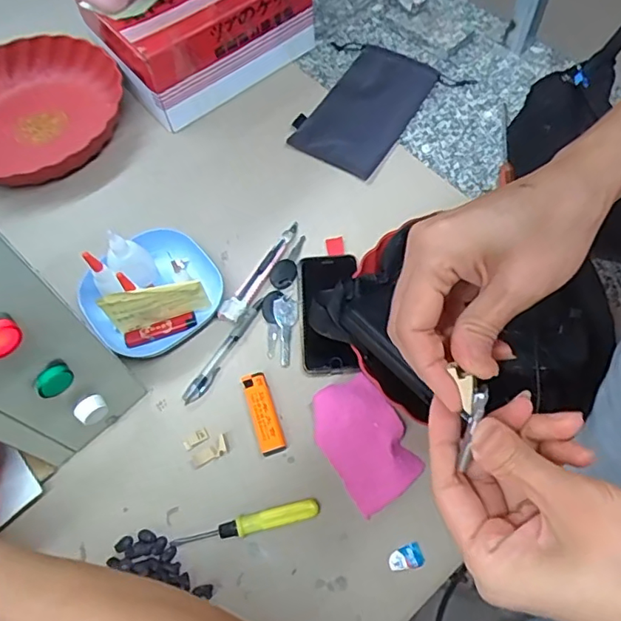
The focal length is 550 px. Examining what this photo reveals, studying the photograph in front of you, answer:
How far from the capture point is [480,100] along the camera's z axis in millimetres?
738

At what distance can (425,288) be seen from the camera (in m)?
0.247

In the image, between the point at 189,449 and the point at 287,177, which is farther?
the point at 287,177

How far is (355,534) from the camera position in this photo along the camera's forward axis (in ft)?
1.627

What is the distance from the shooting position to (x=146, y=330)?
23.23 inches

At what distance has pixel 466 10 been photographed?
2.689 ft

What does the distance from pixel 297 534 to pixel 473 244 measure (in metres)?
0.354

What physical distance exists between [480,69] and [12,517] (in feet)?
2.548

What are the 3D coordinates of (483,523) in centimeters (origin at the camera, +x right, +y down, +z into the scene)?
(7.4, 9.1, 23.6)

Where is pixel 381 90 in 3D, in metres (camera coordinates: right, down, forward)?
(0.097, -0.298, 0.746)

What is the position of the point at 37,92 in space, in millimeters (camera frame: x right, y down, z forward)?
(-407, -324, 820)

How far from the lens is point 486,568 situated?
8.69 inches

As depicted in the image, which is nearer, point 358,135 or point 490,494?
point 490,494

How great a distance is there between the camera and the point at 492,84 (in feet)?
2.467

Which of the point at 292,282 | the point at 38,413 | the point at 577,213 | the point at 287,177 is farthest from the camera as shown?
the point at 287,177

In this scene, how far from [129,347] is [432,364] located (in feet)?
1.378

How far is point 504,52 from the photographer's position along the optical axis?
77.5cm

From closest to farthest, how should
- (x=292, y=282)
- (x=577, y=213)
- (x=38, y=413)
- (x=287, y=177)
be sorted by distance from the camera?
1. (x=577, y=213)
2. (x=38, y=413)
3. (x=292, y=282)
4. (x=287, y=177)

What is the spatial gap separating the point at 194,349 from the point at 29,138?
43.0 centimetres

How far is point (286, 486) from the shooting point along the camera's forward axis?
516 mm

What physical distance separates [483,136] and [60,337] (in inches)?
21.89

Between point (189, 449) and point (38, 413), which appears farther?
point (189, 449)

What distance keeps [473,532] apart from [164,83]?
0.648 meters
